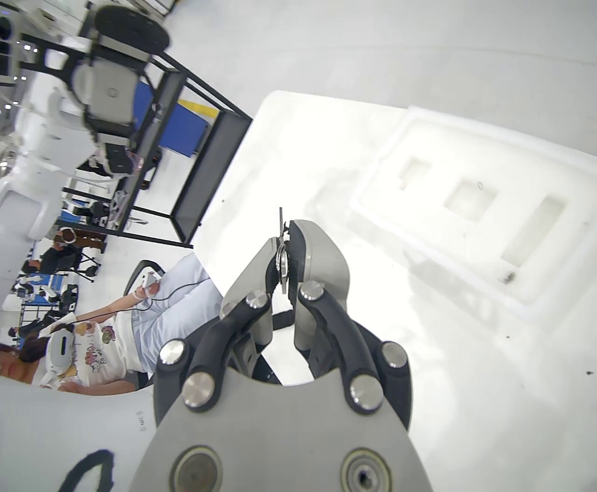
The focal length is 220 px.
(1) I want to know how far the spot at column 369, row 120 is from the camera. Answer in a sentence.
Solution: It's about 459mm away.
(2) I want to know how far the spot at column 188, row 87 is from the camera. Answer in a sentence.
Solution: It's about 1094mm away.
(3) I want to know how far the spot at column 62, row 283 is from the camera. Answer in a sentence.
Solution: It's about 4338mm away.
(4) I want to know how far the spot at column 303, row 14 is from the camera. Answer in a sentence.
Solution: It's about 1655mm away.
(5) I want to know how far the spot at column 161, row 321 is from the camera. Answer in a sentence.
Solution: It's about 869mm away.
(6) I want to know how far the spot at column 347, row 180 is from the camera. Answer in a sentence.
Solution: It's about 468mm away.
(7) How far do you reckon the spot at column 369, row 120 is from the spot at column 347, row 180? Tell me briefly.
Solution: Estimated: 134mm.
